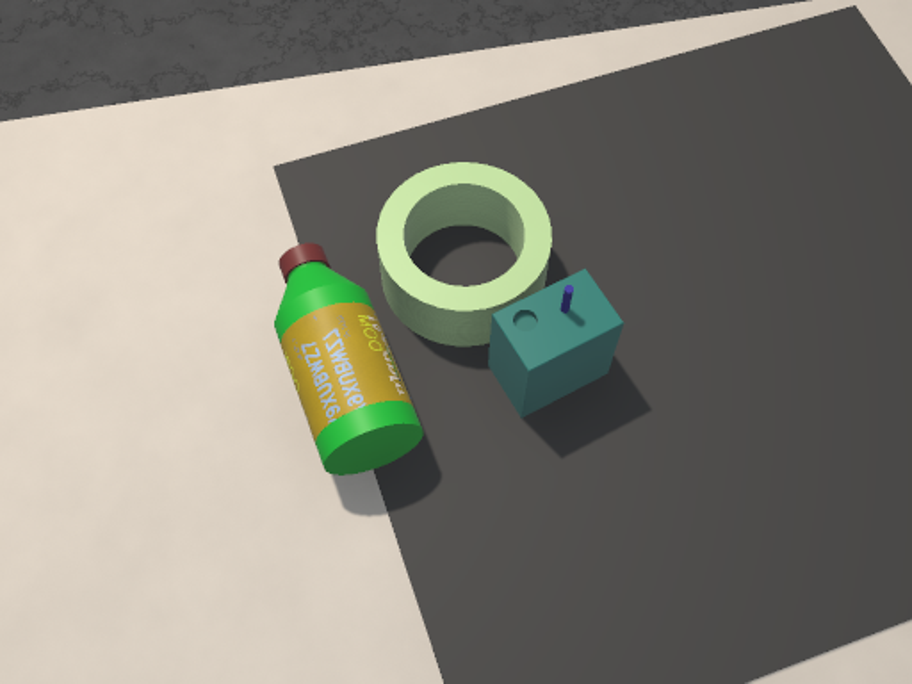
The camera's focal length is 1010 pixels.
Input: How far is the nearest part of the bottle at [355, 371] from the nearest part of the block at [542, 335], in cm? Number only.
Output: 6
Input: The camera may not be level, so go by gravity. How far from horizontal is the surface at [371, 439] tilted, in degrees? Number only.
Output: 89
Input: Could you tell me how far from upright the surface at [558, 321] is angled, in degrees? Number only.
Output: 88
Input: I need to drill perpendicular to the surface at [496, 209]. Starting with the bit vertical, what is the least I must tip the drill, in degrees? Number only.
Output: 90
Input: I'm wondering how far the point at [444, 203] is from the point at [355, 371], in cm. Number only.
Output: 15
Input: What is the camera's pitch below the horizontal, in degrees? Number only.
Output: 63
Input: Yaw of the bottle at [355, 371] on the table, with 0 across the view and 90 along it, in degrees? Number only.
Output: 69
